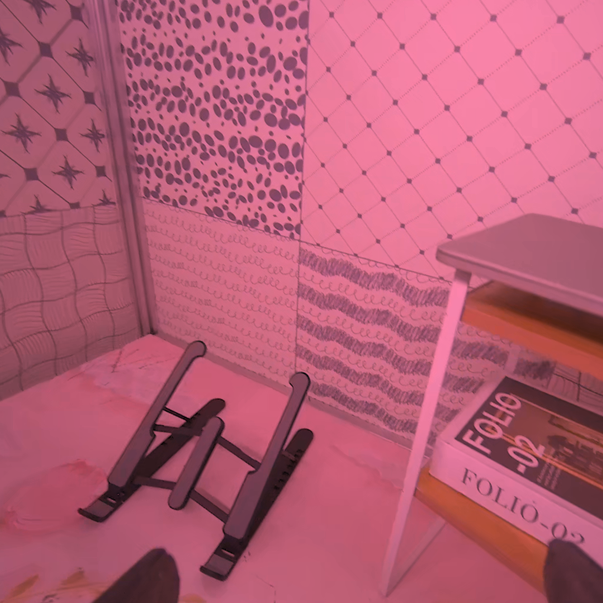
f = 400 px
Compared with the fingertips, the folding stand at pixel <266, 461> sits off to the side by 117 millimeters to the left.
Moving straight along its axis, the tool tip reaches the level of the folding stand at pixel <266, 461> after 317 millimeters.
